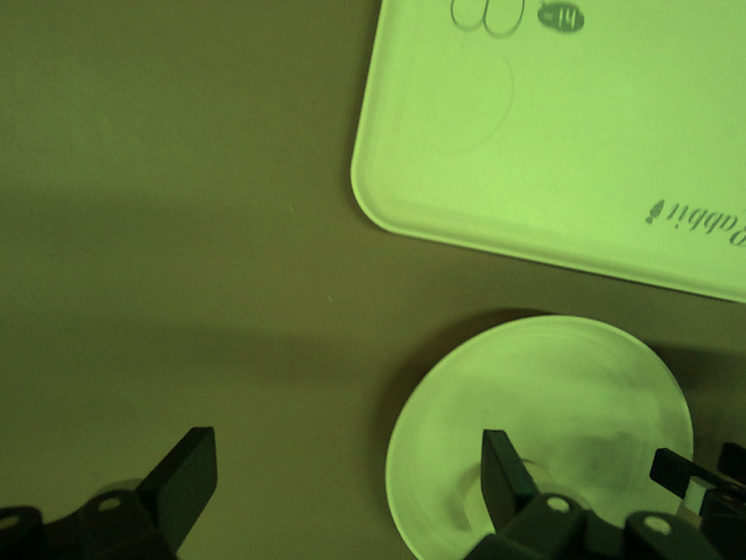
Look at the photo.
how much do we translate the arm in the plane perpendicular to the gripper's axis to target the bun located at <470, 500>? Shift 74 mm right and 95 mm down.
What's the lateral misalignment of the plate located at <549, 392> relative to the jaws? About 124 mm right.
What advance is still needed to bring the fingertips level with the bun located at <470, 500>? That'd be 133 mm.
